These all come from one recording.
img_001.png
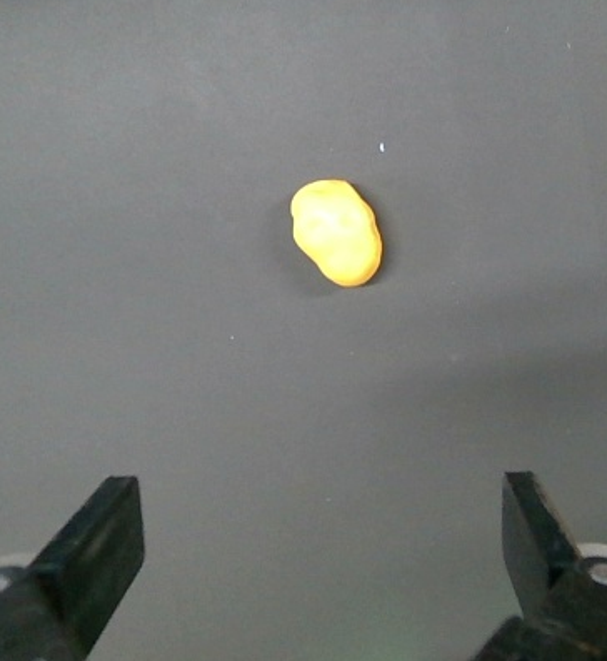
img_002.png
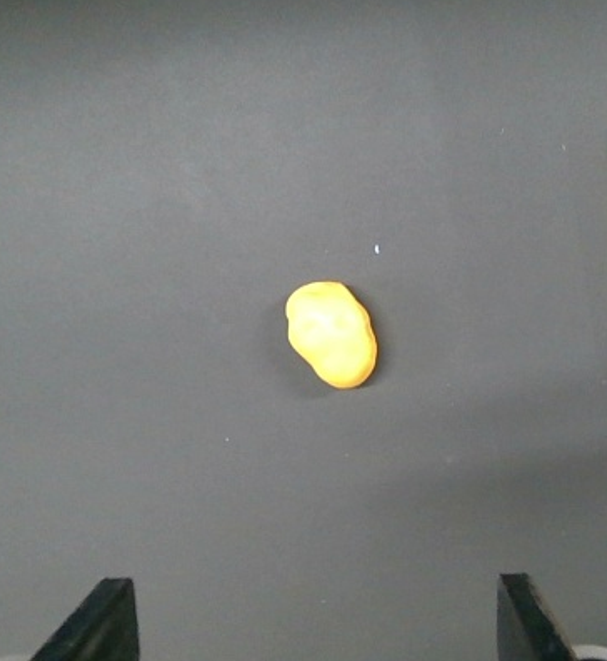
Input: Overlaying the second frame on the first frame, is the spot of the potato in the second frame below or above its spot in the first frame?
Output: below
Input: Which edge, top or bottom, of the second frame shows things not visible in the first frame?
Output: top
